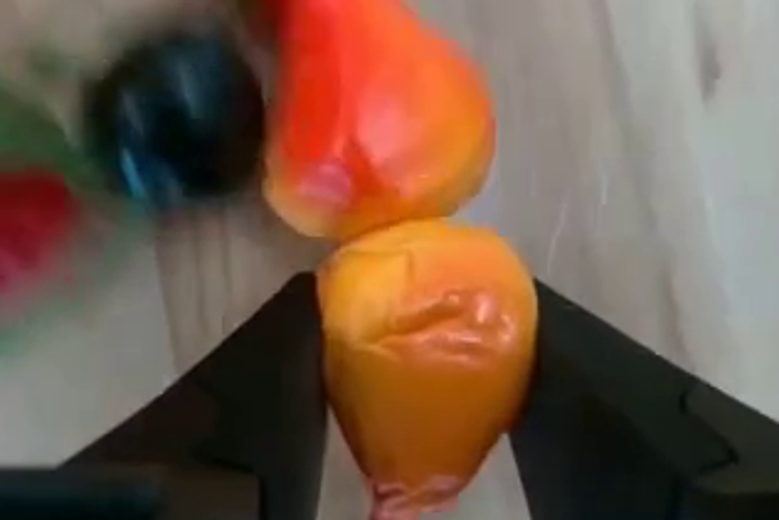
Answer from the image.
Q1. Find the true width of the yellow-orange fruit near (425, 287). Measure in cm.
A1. 2.3cm

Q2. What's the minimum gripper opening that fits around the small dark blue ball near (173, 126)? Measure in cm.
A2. 2.3cm

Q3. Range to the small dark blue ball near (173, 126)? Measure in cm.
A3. 10.1cm

